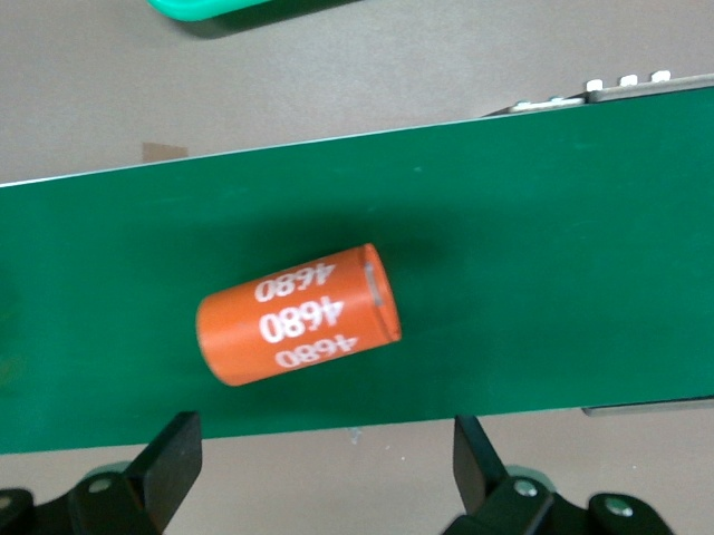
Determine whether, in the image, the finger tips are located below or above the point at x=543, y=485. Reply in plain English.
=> In the image, the finger tips are above the point at x=543, y=485.
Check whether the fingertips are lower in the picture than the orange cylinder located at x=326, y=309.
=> Yes.
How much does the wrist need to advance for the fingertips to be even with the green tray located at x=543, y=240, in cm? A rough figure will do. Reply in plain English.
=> 5 cm more.
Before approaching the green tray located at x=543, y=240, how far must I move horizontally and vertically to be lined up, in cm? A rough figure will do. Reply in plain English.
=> 10 cm to the right and 7 cm up, roughly.
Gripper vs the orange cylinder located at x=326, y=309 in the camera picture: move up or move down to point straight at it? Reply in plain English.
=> Up, as the camera sees it.
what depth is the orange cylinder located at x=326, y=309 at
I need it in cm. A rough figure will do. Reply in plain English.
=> Close to 17 cm.
